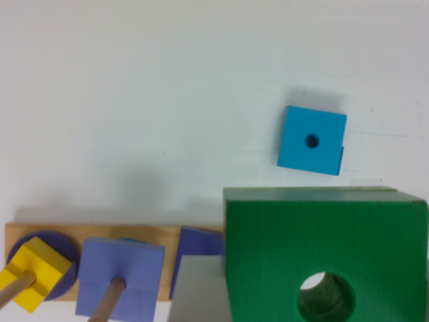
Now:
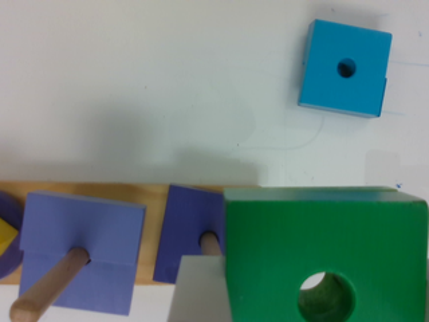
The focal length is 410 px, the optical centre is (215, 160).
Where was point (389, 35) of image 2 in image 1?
[344, 116]
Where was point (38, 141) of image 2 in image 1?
[83, 193]
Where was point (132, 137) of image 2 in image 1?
[152, 190]
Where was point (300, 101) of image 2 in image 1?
[278, 164]
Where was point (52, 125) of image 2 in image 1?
[94, 181]
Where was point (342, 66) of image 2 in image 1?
[309, 138]
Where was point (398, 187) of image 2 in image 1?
hidden
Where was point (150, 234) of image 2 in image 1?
[166, 263]
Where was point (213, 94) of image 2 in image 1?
[214, 157]
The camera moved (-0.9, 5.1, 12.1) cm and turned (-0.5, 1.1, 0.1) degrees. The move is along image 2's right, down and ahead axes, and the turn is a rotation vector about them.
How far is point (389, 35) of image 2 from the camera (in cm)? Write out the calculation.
In image 1: (344, 116)
Lens distortion: small
With the camera's turn undone = (344, 116) rotated by (0.5, -1.1, -0.1) degrees = (335, 112)
Shift in y = 112 - 35 = 77 px
Pixels from centre = 112 - 160 = -48 px
Depth = (focal length · move down - pixels from centre · move ahead) / shift = (410 · 5.1 - (-48) · 12.1) / 77 = (2091 - (-580.8)) / 77 = 2671.8 / 77 = 34.7 cm
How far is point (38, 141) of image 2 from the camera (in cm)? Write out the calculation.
In image 1: (83, 193)
Lens distortion: small
With the camera's turn undone = (83, 193) rotated by (0.5, -1.1, -0.1) degrees = (74, 190)
Shift in y = 190 - 141 = 49 px
Pixels from centre = 190 - 160 = 30 px
Depth = (focal length · move down - pixels from centre · move ahead) / shift = (410 · 5.1 - 30 · 12.1) / 49 = (2091 - 363) / 49 = 1728 / 49 = 35.3 cm
